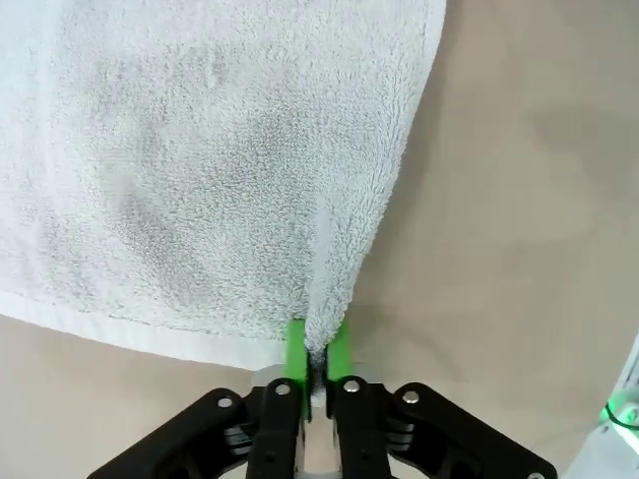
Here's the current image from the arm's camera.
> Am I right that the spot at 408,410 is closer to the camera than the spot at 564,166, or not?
Yes
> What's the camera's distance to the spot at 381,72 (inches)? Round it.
5 inches
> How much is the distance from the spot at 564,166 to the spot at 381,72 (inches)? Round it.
3 inches
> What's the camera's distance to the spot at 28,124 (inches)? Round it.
5 inches
